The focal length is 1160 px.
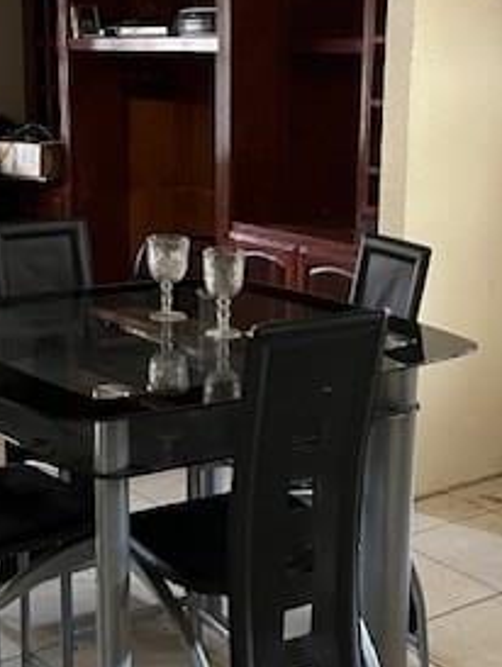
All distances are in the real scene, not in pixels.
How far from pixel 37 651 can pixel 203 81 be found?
321 cm

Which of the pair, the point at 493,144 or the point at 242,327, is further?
the point at 493,144

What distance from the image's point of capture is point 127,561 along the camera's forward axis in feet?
6.93

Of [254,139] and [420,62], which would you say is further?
[254,139]

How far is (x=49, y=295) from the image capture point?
3.03 metres

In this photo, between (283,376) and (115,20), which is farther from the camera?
(115,20)

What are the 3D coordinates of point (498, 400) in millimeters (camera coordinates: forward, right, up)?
(4058, 870, -235)

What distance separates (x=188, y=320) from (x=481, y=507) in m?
1.55

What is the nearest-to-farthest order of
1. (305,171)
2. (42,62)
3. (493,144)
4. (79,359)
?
(79,359)
(493,144)
(305,171)
(42,62)

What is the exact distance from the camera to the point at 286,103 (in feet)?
14.3

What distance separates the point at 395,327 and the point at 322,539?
723 millimetres

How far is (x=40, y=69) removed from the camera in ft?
20.1

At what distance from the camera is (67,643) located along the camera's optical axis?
9.05 feet

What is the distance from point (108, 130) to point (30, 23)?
3.65ft

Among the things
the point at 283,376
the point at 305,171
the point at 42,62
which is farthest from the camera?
the point at 42,62

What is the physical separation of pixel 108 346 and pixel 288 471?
70cm

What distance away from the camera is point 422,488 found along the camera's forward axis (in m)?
3.95

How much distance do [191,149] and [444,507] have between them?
7.93ft

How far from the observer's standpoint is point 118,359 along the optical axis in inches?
95.0

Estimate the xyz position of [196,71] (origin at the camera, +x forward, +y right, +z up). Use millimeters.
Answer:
(5440, -257, 1234)

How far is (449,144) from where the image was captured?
12.0ft

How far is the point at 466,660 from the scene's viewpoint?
2.91m

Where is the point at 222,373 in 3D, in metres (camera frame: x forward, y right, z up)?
(2.32, -0.06, -0.08)
